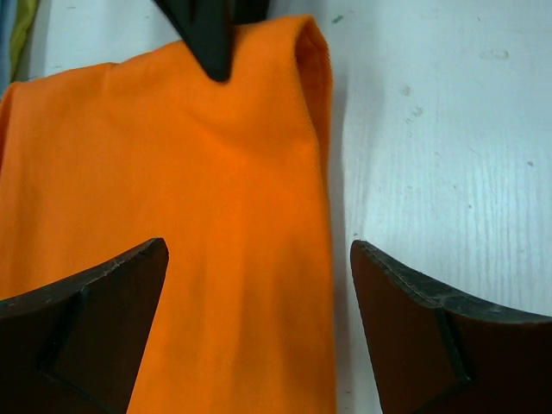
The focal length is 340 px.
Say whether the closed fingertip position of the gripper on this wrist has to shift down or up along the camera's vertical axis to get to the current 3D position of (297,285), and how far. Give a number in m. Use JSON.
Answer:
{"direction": "down", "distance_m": 0.026}

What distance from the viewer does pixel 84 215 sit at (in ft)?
0.80

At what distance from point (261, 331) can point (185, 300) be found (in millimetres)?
54

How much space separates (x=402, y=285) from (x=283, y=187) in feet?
0.37

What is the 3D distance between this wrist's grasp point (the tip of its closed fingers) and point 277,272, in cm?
5.0

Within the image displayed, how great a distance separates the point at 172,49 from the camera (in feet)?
0.69

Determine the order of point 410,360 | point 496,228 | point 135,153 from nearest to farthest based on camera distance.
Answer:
point 410,360 < point 496,228 < point 135,153

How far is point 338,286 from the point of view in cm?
21.2

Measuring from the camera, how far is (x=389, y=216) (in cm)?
20.7

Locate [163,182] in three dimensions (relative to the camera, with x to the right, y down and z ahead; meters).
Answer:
(-0.071, -0.019, 0.227)

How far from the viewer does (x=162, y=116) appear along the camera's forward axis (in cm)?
22.5

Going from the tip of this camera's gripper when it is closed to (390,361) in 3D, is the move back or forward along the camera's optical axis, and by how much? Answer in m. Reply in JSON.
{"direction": "back", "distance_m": 0.048}

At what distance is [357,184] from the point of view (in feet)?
0.71

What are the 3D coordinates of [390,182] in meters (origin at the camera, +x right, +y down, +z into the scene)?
(0.075, -0.017, 0.209)

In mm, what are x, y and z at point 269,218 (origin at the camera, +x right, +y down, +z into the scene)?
(0, 5, 200)

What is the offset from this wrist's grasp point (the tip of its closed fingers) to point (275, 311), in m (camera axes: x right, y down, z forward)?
(0.009, 0.041, 0.042)

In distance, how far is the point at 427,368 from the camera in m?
0.08

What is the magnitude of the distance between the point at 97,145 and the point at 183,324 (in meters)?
0.14

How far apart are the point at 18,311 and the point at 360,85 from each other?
0.711 feet

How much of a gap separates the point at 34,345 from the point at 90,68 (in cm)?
23.5

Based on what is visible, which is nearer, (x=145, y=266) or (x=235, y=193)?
(x=145, y=266)

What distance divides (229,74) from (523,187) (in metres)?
0.17

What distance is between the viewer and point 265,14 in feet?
0.80

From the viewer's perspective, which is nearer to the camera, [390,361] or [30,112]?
[390,361]

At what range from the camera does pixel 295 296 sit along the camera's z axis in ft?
0.62

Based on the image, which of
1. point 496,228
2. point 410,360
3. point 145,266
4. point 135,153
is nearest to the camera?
point 410,360

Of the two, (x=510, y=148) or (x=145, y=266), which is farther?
(x=510, y=148)
